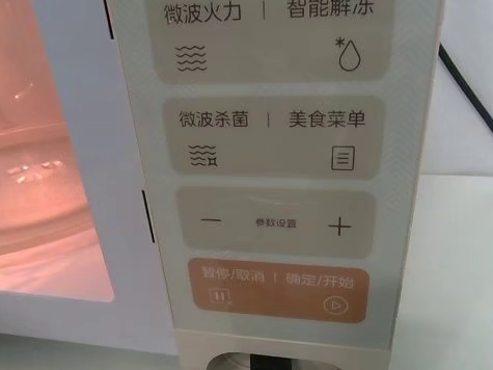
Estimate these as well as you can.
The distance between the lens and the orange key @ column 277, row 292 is 13.6 cm.
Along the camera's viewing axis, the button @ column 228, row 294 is 14.1 cm out.
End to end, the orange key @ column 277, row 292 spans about 5.9 cm.
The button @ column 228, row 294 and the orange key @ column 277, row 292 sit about 1.7 cm from each other.
